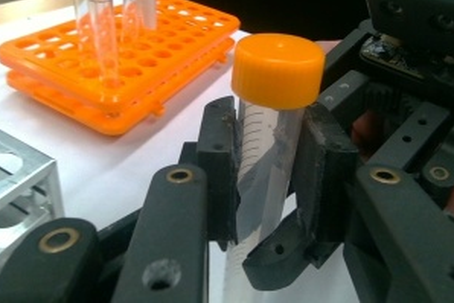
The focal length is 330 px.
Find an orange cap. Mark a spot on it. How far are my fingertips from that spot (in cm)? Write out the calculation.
Where the fingertips would meet: pixel (257, 126), depth ~ 11.2 cm
Orange cap: pixel (279, 64), depth ~ 7.6 cm
Ahead = object depth - fingertip depth = 7.6 - 11.2 = -3.6 cm
Right of the fingertips ~ 0.2 cm
Down from the fingertips ~ -1.5 cm
Straight-line distance = sqrt(ahead**2 + right**2 + down**2) = sqrt((-3.6)**2 + 0.2**2 + (-1.5)**2) = 3.9 cm
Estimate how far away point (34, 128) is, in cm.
26.8
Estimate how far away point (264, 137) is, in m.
0.085
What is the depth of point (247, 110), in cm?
8.4
